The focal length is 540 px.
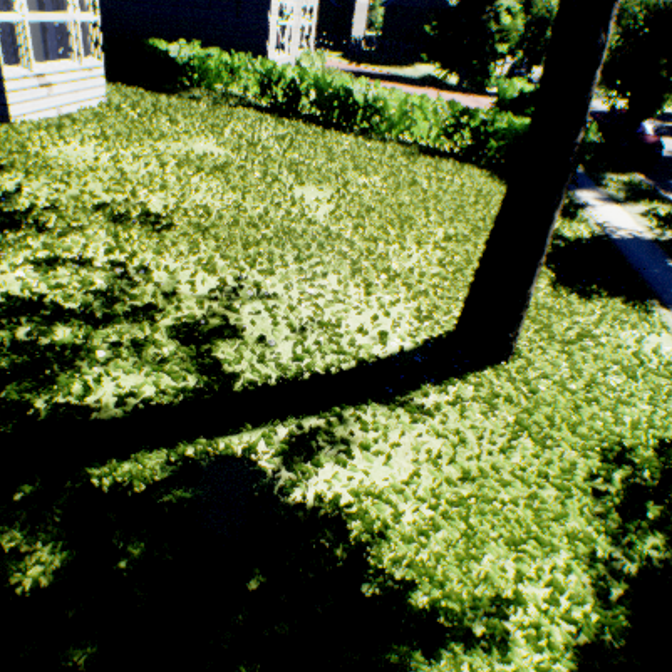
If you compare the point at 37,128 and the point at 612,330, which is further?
the point at 37,128

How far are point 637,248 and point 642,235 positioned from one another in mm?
1291

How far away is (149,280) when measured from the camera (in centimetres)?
681

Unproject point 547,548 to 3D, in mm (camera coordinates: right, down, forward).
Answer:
(1826, 1875, 4833)

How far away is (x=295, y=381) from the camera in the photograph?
19.3 feet

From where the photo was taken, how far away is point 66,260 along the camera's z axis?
675 centimetres

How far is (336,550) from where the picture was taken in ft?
13.3

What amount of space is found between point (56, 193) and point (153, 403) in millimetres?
5789

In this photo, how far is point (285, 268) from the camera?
8.37 m

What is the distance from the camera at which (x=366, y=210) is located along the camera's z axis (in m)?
11.7

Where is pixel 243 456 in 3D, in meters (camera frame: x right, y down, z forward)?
(-0.82, 1.07, 4.62)

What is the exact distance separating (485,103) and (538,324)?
32395mm

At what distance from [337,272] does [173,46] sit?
47.2 ft

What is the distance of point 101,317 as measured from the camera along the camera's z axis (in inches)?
233

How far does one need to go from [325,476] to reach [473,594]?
1.49 metres

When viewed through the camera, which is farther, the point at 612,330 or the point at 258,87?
the point at 258,87

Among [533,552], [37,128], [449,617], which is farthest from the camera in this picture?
[37,128]

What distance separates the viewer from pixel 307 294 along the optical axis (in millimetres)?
7680

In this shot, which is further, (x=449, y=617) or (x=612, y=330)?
(x=612, y=330)

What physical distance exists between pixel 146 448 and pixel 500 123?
17497 mm

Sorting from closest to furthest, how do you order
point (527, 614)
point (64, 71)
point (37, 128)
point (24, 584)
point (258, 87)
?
point (24, 584) → point (527, 614) → point (37, 128) → point (64, 71) → point (258, 87)

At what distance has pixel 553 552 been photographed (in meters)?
4.86

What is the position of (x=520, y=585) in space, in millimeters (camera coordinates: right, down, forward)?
(1486, 2049, 4468)
